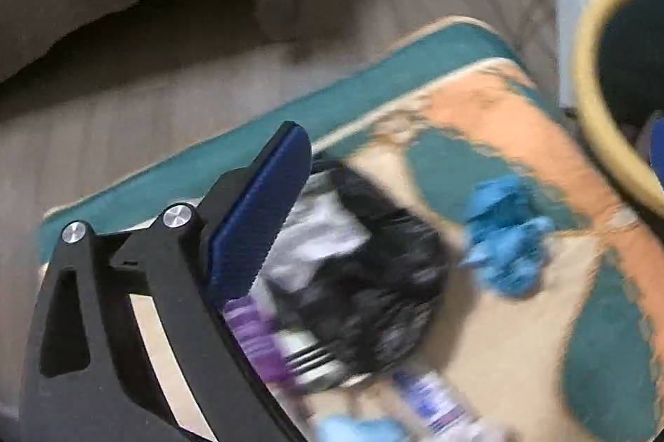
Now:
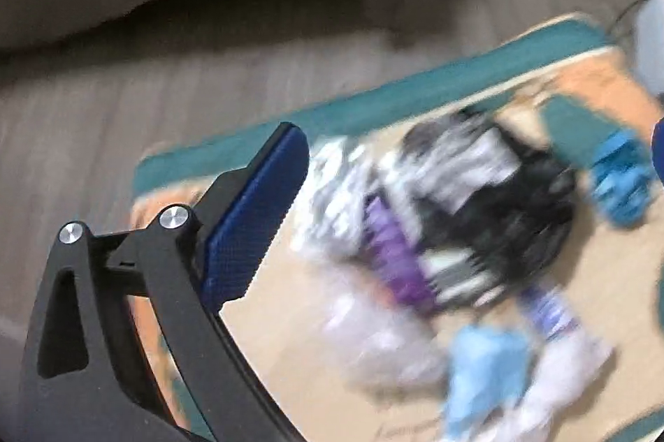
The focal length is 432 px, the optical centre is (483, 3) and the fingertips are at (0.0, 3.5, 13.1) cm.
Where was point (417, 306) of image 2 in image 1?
[285, 385]
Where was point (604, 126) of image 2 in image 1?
[486, 164]
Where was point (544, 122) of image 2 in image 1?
[410, 165]
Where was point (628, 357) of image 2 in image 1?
out of view
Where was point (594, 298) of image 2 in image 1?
[483, 381]
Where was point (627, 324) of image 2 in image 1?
[527, 408]
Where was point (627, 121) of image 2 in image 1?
[516, 158]
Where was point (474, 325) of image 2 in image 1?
[349, 405]
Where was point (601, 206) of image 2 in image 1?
[480, 274]
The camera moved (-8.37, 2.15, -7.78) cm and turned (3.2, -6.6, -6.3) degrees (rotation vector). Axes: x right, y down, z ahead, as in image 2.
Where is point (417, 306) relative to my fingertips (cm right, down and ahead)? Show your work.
Same point in image 1: (285, 385)
Lens distortion: too large to triangulate
Depth ≈ 24.6 cm
Right of the camera ≈ -4.6 cm
Down from the camera ≈ 21.3 cm
From the fingertips = (right, down, depth) − fingertips = (-4.6, 21.3, 24.6) − (0.0, 3.5, 13.1) = (-4.6, 17.8, 11.5) cm
If I closed now, would that point be between the fingertips? no
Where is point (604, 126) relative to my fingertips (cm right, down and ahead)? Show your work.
Same point in image 1: (486, 164)
Lens distortion: too large to triangulate
Depth ≈ 35.3 cm
Right of the camera ≈ 10.5 cm
Down from the camera ≈ 10.6 cm
From the fingertips = (right, down, depth) − fingertips = (10.5, 10.6, 35.3) − (0.0, 3.5, 13.1) = (10.5, 7.1, 22.2) cm
If I closed now, would that point be between the fingertips? no
